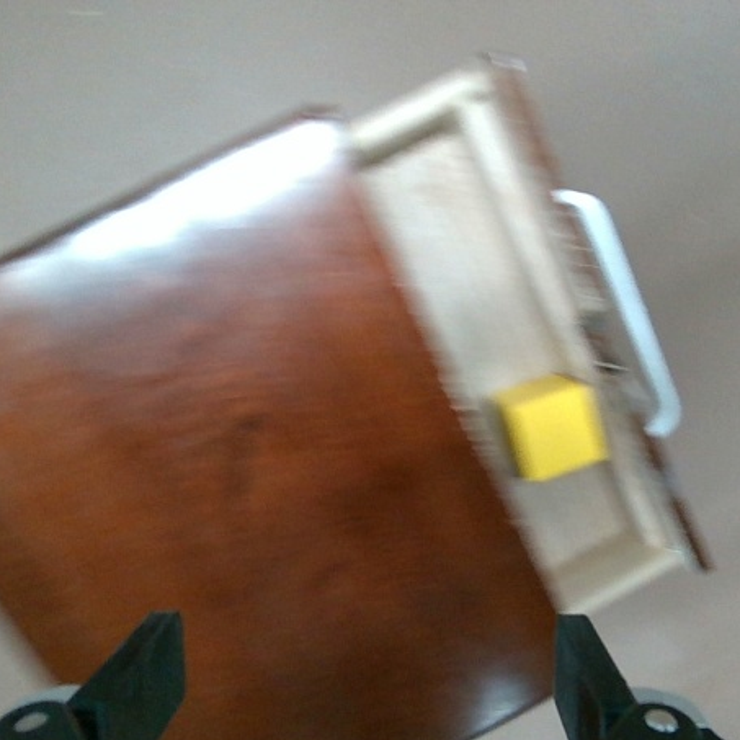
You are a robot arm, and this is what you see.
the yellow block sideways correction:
12.5 centimetres right.
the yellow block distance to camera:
51.3 centimetres.
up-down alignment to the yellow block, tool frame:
1.8 centimetres up.
